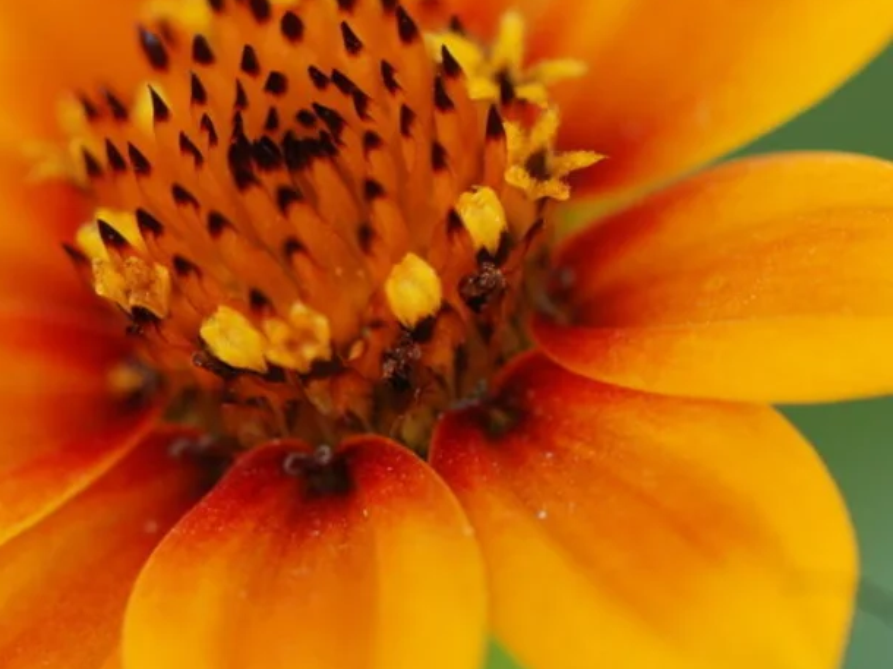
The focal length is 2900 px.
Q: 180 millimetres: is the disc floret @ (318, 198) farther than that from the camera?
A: no
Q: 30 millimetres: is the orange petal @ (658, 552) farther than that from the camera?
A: yes
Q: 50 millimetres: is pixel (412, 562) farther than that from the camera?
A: yes
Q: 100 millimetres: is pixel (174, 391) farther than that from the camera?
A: no
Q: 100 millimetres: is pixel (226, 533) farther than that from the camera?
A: no
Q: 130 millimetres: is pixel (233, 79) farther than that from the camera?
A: no
